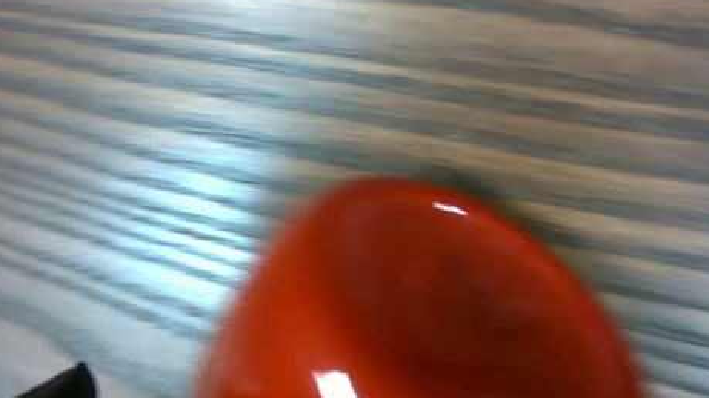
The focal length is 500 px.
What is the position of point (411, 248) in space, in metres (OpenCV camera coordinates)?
(0.011, 0.009, 0.094)

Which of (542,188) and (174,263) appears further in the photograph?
(174,263)

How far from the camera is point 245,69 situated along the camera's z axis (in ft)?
0.339

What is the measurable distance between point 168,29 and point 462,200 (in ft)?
0.232

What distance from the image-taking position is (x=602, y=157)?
92 millimetres

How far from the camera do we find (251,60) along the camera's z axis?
0.335 ft

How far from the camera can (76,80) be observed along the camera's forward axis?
115mm

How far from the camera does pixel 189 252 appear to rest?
12.4 cm

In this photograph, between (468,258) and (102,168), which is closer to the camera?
(468,258)

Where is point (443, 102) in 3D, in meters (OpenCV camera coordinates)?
(0.017, -0.018, 0.095)

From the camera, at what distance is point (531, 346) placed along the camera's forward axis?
9.0cm

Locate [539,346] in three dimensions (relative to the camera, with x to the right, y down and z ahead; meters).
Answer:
(0.033, 0.026, 0.090)

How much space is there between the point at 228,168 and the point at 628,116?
8.0 centimetres

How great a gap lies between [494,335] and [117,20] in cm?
10.1

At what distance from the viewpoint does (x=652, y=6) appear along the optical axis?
82 mm

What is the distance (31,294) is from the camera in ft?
0.482

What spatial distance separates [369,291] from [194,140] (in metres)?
0.054

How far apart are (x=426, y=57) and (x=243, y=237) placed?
0.059 metres

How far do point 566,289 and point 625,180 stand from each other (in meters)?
0.022

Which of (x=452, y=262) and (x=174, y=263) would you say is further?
(x=174, y=263)

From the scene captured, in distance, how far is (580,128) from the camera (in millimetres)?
91
